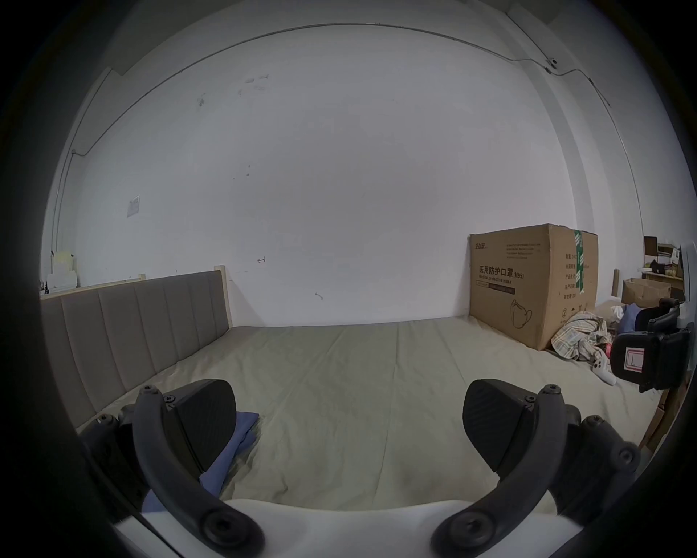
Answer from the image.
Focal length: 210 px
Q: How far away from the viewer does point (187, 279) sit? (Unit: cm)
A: Around 77.3 centimetres.
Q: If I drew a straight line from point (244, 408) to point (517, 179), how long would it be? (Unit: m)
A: Around 1.926 metres.
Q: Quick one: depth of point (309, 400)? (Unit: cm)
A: Around 48.0 centimetres.
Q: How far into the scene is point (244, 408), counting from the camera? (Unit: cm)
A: Around 42.2 centimetres.
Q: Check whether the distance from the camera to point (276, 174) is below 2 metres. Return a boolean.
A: True
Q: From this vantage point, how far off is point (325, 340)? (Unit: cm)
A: Around 91.5 centimetres.
